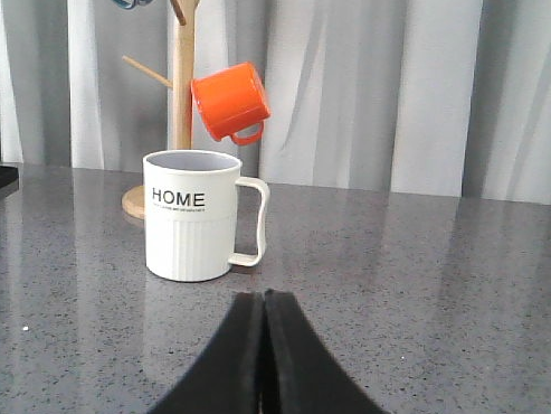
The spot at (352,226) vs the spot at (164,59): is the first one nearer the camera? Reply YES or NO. YES
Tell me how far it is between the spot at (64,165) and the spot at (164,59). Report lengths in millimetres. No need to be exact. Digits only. 215
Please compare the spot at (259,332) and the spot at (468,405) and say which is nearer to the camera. spot at (259,332)
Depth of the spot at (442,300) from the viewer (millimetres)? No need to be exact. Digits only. 465
